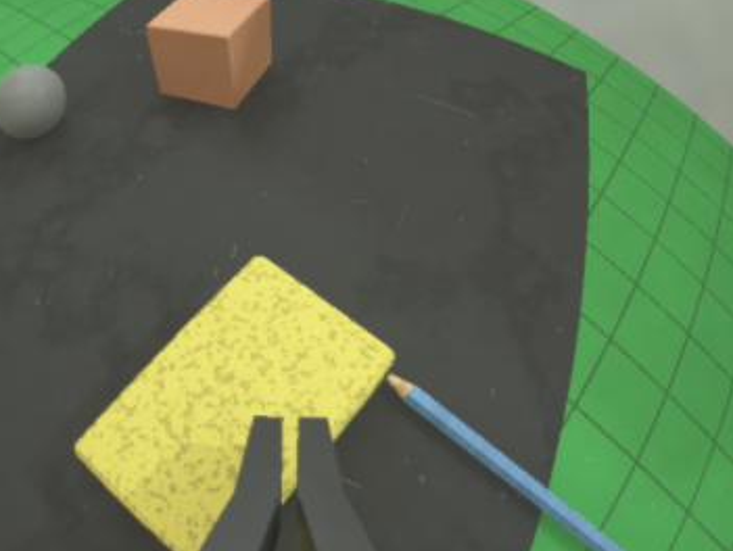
So how far away from us is the ball near (30, 101) in this picture? 17.9 centimetres
Compare the depth of the cube near (211, 44) and the sponge near (216, 397). Which is farther? the cube
Which is further into the scene, pixel (172, 107) or the pencil near (516, 478)? pixel (172, 107)
How far back from the lens is pixel (19, 487)? 12.7 centimetres
Pixel (145, 199) — depth? 19.3 centimetres
Pixel (531, 122) is it farther from camera than pixel (180, 324)? Answer yes or no. yes
